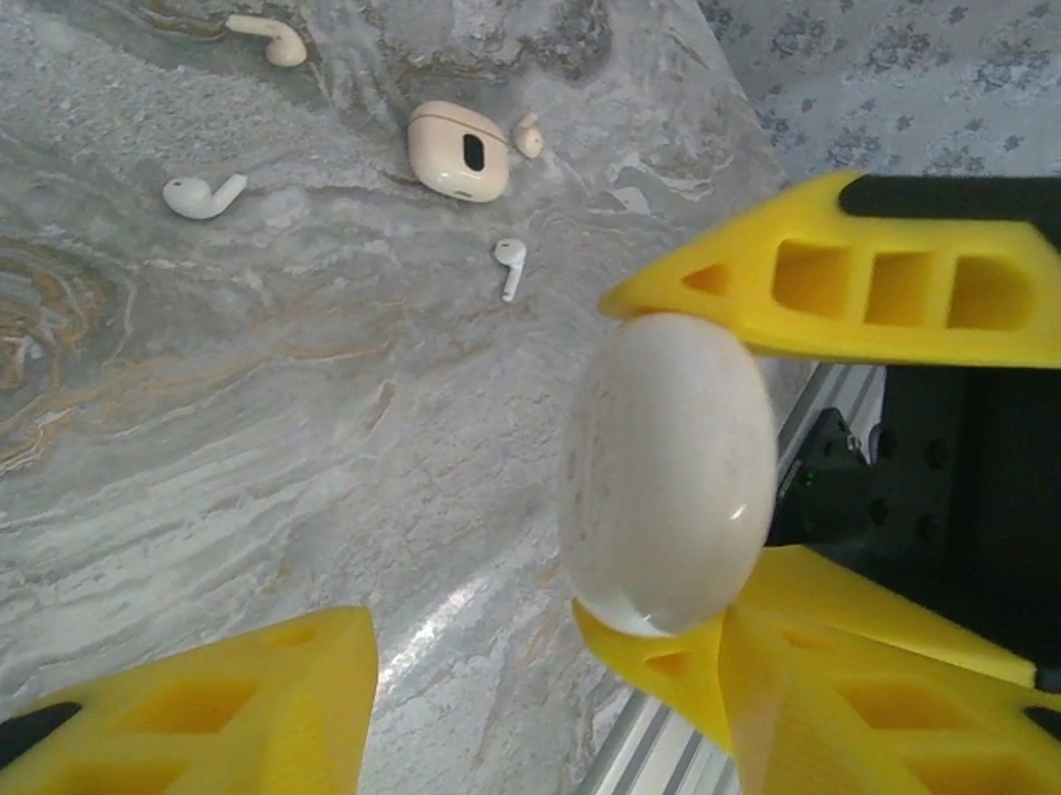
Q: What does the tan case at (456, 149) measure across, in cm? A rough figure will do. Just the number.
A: 5
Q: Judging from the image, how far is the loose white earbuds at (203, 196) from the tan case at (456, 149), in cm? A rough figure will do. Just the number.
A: 12
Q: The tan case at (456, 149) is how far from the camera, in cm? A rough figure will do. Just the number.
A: 31
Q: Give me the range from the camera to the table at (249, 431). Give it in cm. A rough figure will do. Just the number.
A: 24
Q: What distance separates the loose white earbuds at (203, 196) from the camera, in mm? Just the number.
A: 243
